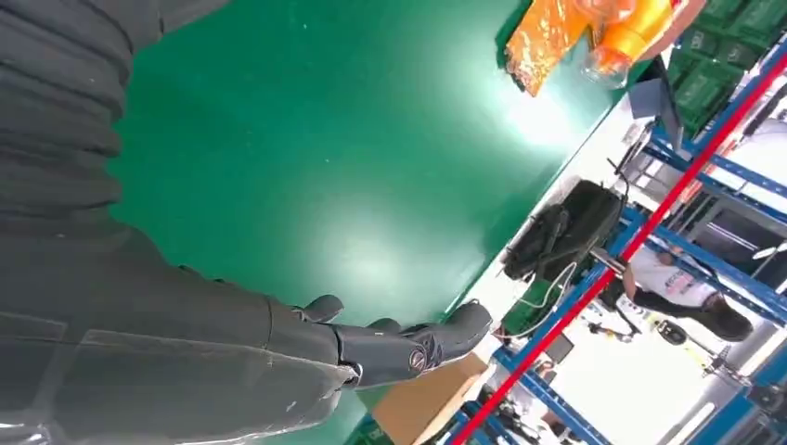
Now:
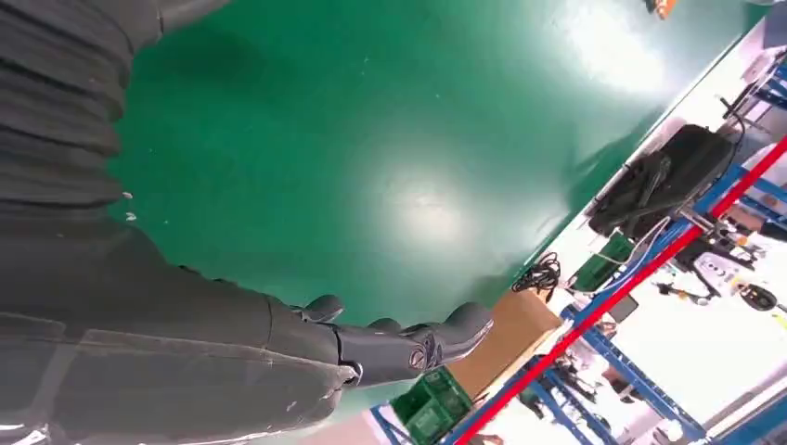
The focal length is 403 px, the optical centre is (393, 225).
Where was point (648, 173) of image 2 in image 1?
[550, 224]
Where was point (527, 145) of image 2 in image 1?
[432, 199]
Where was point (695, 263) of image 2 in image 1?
[617, 303]
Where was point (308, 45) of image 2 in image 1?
[202, 115]
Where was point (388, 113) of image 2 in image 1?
[288, 173]
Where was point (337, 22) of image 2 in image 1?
[229, 96]
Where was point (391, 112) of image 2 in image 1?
[290, 172]
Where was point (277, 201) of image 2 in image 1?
[177, 255]
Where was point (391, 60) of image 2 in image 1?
[286, 127]
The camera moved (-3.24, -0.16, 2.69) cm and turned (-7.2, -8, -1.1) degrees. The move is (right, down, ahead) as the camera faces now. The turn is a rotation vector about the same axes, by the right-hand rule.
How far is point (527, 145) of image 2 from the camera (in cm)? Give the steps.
Same point in image 1: (432, 199)
Lens distortion: small
With the camera's turn undone = (432, 199) rotated by (7.2, 8, 1.1) degrees = (492, 147)
Disparity in x = 492 - 527 = -35 px
Pixels from centre = 492 - 393 = 99 px
Depth = (focal length * move right - pixels from centre * move ahead) / disparity = (403 * (-3.24) - 99 * 2.69) / (-35) = (-1305.72 - 266.31) / (-35) = -1572.03 / (-35) = 44.9 cm
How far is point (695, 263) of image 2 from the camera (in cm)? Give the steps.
Same point in image 1: (617, 303)
Lens distortion: small
With the camera's turn undone = (617, 303) rotated by (7.2, 8, 1.1) degrees = (691, 261)
Disparity in x = 691 - 695 = -4 px, too small to triangulate
Estimated depth ~ 339.5 cm
